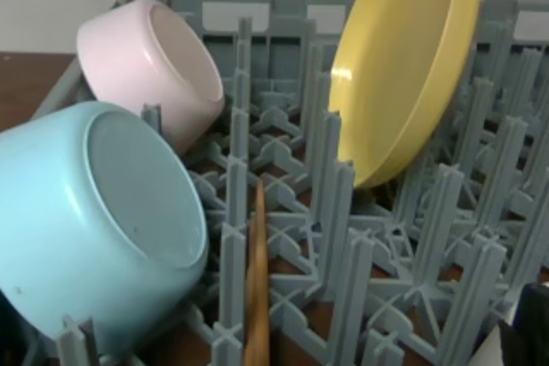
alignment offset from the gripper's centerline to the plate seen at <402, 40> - right: 0.12 meters / down: 0.03 meters
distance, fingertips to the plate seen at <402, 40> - 0.32 meters
